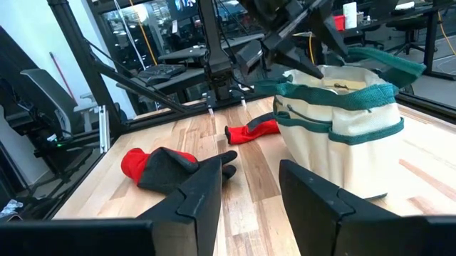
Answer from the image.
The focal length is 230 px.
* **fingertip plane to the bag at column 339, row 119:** 0.117 metres
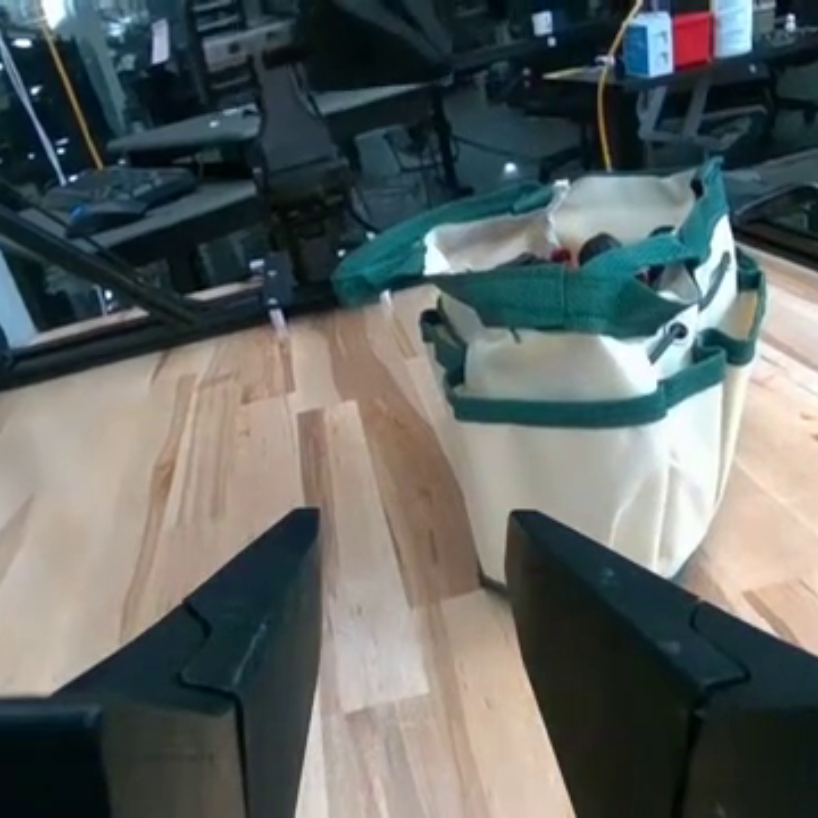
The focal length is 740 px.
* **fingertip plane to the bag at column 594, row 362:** 0.115 metres
